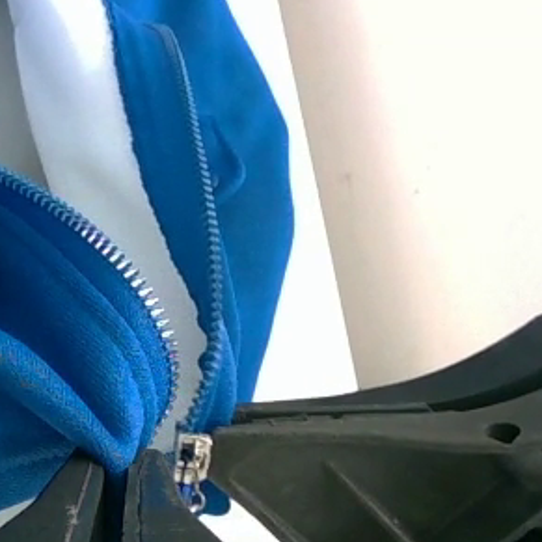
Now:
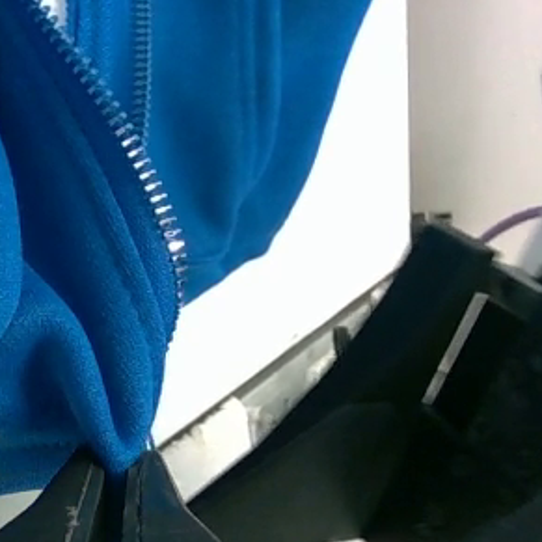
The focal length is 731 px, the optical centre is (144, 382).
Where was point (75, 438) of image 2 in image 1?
moved
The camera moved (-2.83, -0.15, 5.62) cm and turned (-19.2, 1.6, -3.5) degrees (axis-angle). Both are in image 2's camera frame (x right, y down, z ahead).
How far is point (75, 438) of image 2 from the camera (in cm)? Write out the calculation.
In image 1: it moved, so can't triangulate
Depth by eye ~ 14.0 cm
